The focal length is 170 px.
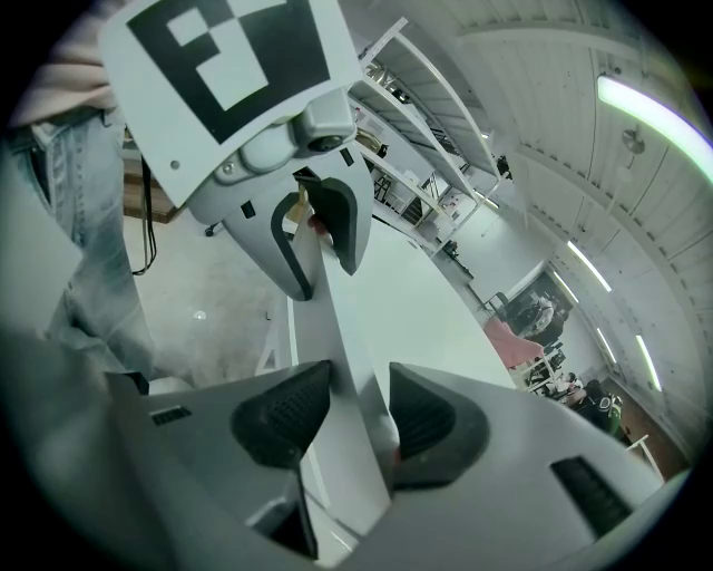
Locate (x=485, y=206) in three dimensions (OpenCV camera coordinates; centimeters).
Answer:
(425.6, -241.2, 457.6)

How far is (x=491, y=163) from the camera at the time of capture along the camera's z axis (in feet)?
4.585

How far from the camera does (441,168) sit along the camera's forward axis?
170.3 cm

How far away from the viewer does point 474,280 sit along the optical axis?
4.904 meters

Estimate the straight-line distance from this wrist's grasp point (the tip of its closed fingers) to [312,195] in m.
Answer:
0.153

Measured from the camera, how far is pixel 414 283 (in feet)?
1.572

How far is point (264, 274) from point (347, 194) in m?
1.218

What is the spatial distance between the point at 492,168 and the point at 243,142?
2542 millimetres

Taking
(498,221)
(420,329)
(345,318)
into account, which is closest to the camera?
(345,318)

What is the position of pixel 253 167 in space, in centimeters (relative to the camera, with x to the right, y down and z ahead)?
(-5.8, -6.1, 7.3)

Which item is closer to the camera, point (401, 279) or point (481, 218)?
point (401, 279)

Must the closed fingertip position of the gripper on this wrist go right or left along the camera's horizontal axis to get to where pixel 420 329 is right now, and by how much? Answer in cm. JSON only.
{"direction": "right", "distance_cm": 13.9}

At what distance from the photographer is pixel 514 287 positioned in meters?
3.975

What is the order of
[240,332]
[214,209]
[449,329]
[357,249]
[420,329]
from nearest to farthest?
1. [214,209]
2. [357,249]
3. [420,329]
4. [449,329]
5. [240,332]

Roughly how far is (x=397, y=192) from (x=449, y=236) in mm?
2679

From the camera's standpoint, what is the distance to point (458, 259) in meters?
5.283

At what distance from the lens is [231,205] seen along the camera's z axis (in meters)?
0.078

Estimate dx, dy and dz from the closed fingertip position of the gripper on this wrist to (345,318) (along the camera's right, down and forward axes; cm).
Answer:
(-0.2, -2.5, 0.8)

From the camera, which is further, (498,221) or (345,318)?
(498,221)

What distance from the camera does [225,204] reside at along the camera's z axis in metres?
0.076

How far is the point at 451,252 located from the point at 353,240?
6.224m

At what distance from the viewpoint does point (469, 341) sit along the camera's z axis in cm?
42.7

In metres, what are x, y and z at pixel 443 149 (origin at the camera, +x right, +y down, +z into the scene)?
(0.785, -1.181, 1.212)

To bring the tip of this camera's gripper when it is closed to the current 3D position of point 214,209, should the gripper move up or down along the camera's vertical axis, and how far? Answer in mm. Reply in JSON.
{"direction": "up", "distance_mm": 92}

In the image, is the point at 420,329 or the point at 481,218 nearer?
the point at 420,329

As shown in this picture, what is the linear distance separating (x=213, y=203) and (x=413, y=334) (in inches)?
13.37

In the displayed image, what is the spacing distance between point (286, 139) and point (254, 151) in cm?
1.9
